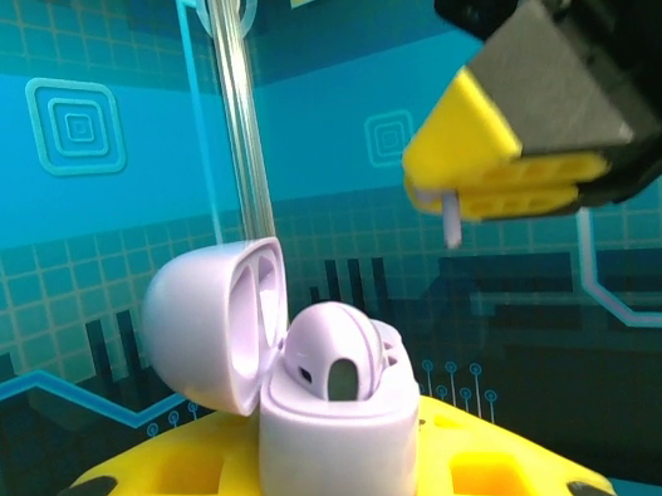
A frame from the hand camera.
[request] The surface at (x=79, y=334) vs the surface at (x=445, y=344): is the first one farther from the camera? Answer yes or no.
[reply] no
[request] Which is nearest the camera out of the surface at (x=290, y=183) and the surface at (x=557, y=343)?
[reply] surface at (x=557, y=343)
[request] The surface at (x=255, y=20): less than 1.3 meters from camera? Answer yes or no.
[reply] yes
